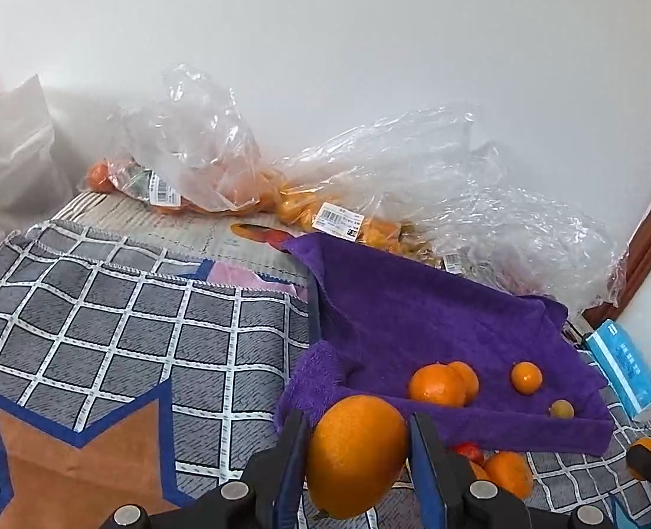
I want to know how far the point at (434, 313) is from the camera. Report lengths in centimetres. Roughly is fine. about 38 cm
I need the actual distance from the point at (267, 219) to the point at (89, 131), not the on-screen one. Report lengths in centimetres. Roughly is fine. about 33 cm
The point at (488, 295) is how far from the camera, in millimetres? about 417 mm
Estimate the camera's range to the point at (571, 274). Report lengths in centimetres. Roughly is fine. about 52 cm
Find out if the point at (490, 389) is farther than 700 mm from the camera nope
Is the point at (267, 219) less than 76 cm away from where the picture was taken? yep
